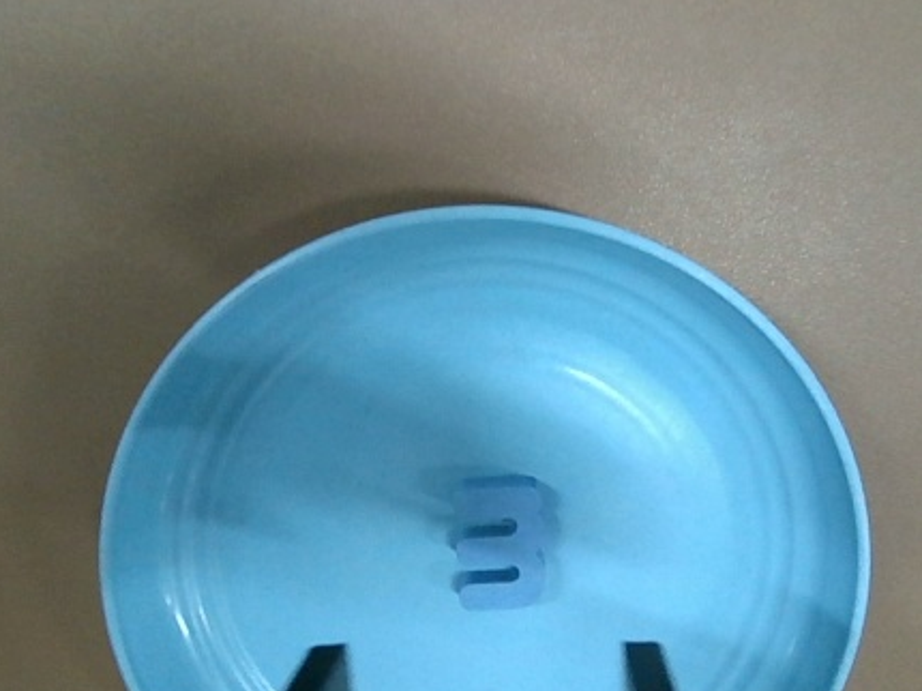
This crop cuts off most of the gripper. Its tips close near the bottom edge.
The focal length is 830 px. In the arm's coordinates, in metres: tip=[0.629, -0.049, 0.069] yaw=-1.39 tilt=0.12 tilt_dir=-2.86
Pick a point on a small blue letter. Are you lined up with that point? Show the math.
Small blue letter: pixel (502, 546)
Spot straight below the gripper: (495, 543)
Error right in the image ≈ 0.002 m
Error up in the image ≈ 0.000 m
Image right, in the arm's axes = (cos(yaw), sin(yaw)) = (cos(-1.39), sin(-1.39)) = (0.180, -0.984)
Image up, in the arm's axes = (-sin(yaw), cos(yaw)) = (0.984, 0.180)
Move = error right · image right + error up · image up = 0.002 · (0.180, -0.984) + 0.000 · (0.984, 0.180) = (0.000, -0.002) m
New position = tip + move = (0.629, -0.049) + (0.000, -0.002) = (0.629, -0.051) m
Distance to move = √(0.000² + (-0.002)²) = 0.002 m
Lined up (within 0.02 m)? 0.002 < 0.02, so yes
